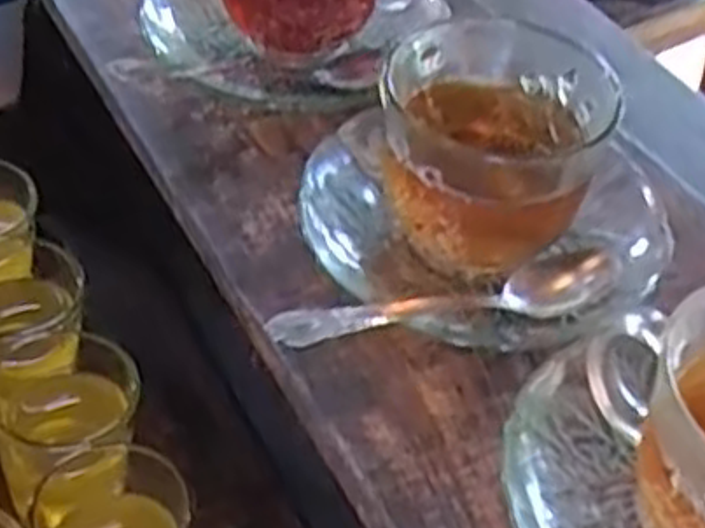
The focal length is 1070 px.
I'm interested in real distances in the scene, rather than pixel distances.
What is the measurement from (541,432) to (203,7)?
0.276 metres

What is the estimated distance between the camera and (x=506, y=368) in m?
0.369

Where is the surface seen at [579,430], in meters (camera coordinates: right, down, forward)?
(0.074, 0.054, 0.351)

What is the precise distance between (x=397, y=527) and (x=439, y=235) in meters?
0.102

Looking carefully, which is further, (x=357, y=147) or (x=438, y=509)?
(x=357, y=147)

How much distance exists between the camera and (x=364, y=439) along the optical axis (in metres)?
0.348

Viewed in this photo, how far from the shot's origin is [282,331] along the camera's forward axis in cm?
34.5

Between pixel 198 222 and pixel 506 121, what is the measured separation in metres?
0.126

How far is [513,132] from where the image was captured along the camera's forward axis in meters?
0.415

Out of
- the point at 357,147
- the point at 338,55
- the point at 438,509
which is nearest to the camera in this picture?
the point at 438,509

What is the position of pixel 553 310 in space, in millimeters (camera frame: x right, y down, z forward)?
(71, 16, 380)

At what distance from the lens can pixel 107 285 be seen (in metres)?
0.600

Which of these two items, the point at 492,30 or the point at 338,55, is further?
the point at 338,55

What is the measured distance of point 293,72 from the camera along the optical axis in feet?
1.568

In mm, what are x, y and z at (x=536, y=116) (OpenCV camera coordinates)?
(71, -57, 411)

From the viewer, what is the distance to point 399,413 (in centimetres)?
35.7

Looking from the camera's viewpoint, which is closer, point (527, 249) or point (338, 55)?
point (527, 249)

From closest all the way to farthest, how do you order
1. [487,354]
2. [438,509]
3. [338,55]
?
[438,509]
[487,354]
[338,55]

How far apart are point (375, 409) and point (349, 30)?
18.8 centimetres

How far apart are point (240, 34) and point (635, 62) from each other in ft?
1.287

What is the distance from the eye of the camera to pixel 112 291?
0.600 m

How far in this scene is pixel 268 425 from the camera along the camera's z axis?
523mm

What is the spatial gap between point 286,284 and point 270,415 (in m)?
0.150
